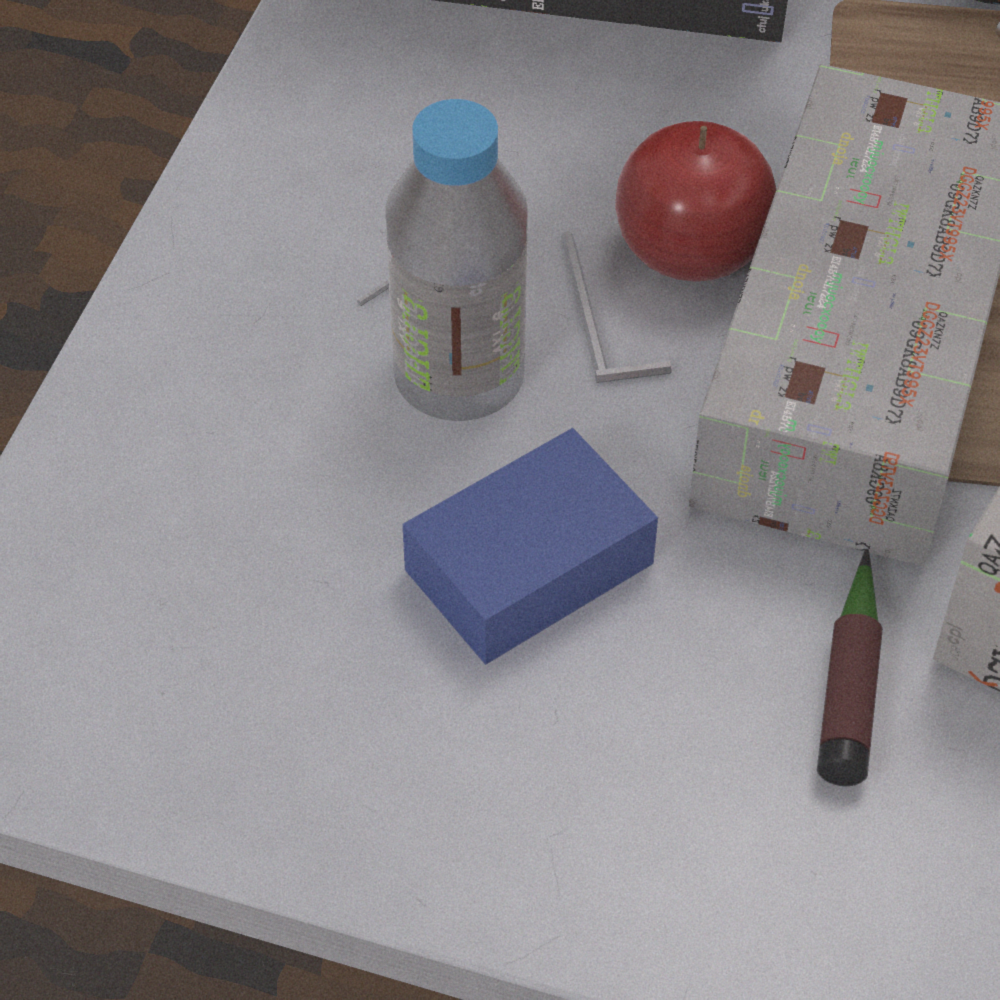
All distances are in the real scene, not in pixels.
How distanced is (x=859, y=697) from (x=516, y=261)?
0.199 meters

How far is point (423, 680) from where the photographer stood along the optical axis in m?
0.795

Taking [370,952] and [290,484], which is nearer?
[370,952]

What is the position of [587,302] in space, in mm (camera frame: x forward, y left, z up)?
(898, -35, 80)

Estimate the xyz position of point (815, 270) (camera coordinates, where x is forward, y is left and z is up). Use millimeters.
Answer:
(836, -118, 86)

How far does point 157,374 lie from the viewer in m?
0.881

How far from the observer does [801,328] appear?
81.8 centimetres

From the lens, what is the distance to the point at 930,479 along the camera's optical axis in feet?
2.569

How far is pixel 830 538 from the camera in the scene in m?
0.827

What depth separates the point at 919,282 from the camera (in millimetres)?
832

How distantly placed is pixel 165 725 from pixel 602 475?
0.181 m

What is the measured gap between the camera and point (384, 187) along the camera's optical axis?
0.943 meters

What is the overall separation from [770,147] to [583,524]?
0.241 meters

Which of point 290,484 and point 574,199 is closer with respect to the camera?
point 290,484

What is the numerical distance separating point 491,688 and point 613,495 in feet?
0.273

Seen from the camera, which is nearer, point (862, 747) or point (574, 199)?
point (862, 747)

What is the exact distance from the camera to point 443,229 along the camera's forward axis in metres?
0.790
